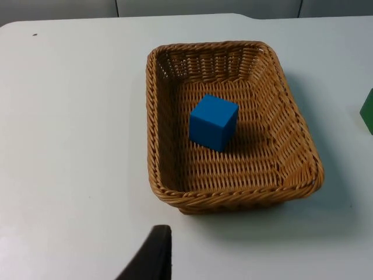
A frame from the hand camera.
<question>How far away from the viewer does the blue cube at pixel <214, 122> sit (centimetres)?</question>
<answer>Approximately 46.6 centimetres.</answer>
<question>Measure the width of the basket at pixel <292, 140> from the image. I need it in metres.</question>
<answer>I'd estimate 0.200 metres.</answer>
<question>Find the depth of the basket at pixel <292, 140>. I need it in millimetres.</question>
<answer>Looks like 465 millimetres.</answer>
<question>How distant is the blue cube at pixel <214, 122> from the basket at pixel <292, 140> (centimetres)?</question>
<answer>Best guess: 10.4 centimetres.</answer>
